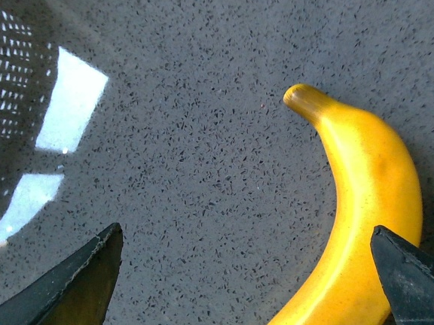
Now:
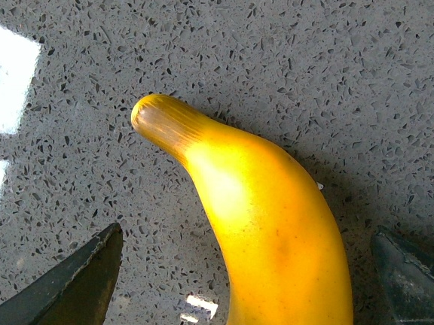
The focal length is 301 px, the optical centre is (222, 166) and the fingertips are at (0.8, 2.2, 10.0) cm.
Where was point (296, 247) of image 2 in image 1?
[390, 164]
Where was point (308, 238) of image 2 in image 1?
[397, 161]
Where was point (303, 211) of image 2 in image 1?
[394, 145]
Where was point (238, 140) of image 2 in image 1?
[352, 109]
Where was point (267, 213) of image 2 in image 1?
[372, 145]
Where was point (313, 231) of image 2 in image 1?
[399, 157]
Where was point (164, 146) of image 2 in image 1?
[307, 112]
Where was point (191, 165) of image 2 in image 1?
[324, 122]
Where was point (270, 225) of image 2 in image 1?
[374, 151]
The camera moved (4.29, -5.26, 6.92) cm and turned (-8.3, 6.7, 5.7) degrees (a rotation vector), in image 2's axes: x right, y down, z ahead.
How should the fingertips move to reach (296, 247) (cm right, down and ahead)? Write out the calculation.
Match in image 1: (390, 164)
Lens distortion: small
Without the rotation = (390, 164) rotated by (8.3, -6.7, -5.7) degrees = (345, 107)
Shift in y = 107 - 247 = -140 px
Pixels from centre = 107 - 166 = -59 px
Depth = (focal length * move down - pixels from centre * move ahead) / shift = (301 * (-5.26) - (-59) * 6.92) / (-140) = (-1583.26 - (-408.28)) / (-140) = -1174.98 / (-140) = 8.4 cm
Right of the camera = (x - centre x) * depth / focal length = (296 - 222) * 8.4 / 301 = 2.1 cm
Down from the camera = (y - centre y) * depth / focal length = (247 - 166) * 8.4 / 301 = 2.3 cm
From the fingertips = (right, down, depth) - fingertips = (2.1, 2.3, 8.4) - (0.8, 2.2, 10.0) = (1.3, 0.1, -1.6) cm
Is that point where the fingertips would close? yes
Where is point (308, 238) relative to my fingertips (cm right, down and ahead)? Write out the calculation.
Match in image 1: (397, 161)
Lens distortion: small
Without the rotation = (397, 161) rotated by (8.3, -6.7, -5.7) degrees = (352, 104)
Shift in y = 104 - 238 = -134 px
Pixels from centre = 104 - 166 = -62 px
Depth = (focal length * move down - pixels from centre * move ahead) / shift = (301 * (-5.26) - (-62) * 6.92) / (-134) = (-1583.26 - (-429.04)) / (-134) = -1154.22 / (-134) = 8.6 cm
Right of the camera = (x - centre x) * depth / focal length = (308 - 222) * 8.6 / 301 = 2.5 cm
Down from the camera = (y - centre y) * depth / focal length = (238 - 166) * 8.6 / 301 = 2.1 cm
From the fingertips = (right, down, depth) - fingertips = (2.5, 2.1, 8.6) - (0.8, 2.2, 10.0) = (1.7, -0.1, -1.4) cm
Is that point where the fingertips would close? yes
